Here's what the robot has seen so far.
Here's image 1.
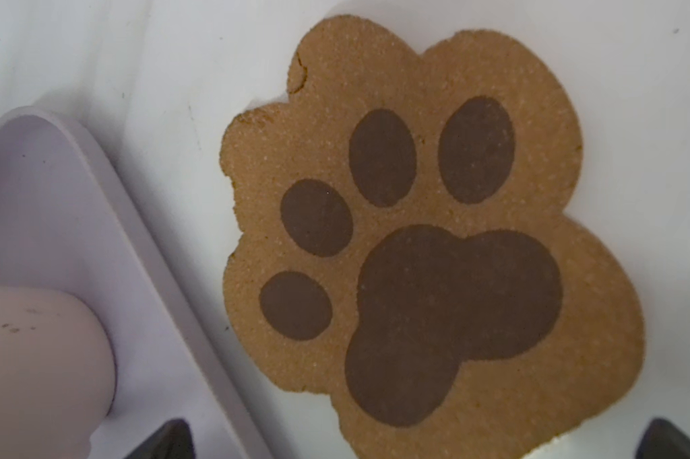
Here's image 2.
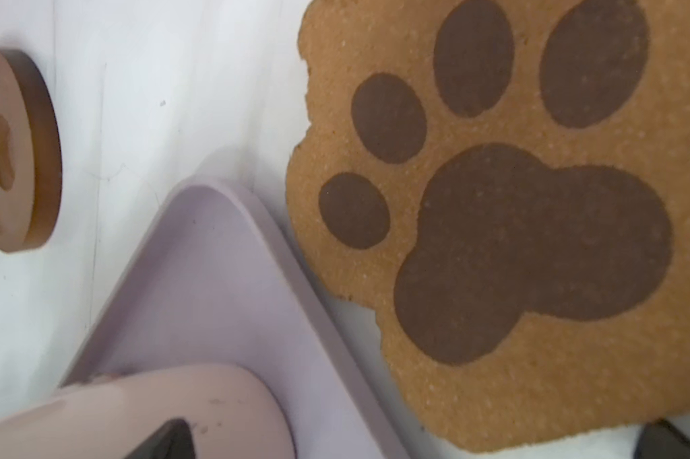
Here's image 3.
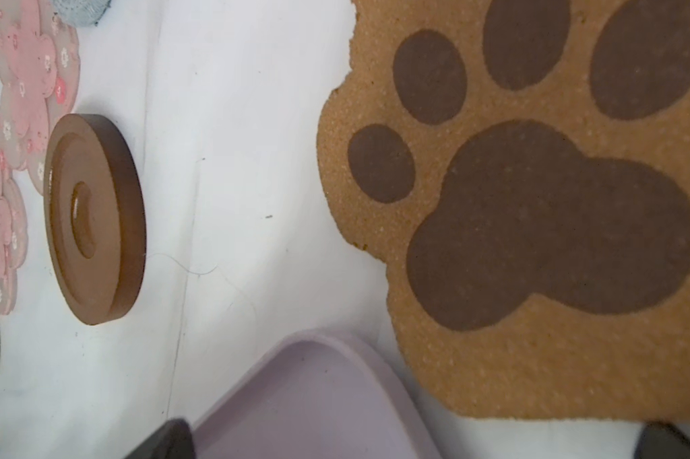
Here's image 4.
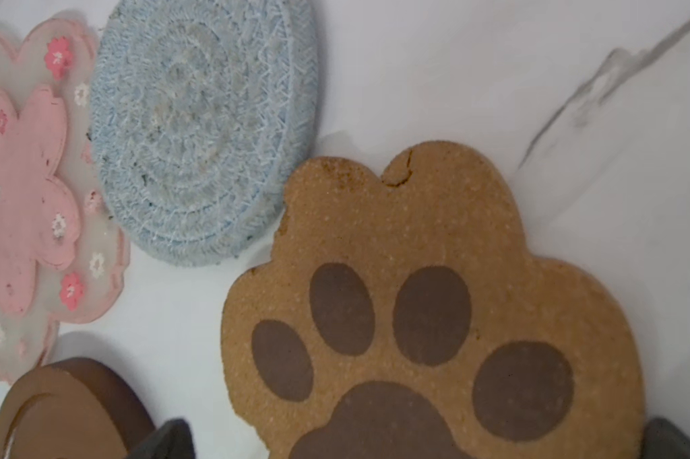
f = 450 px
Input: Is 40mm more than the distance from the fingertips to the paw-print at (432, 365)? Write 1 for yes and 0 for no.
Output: 1
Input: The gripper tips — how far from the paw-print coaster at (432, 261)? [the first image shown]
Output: 44mm.
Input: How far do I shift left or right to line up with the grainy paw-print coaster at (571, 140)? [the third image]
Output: 36mm to the right.
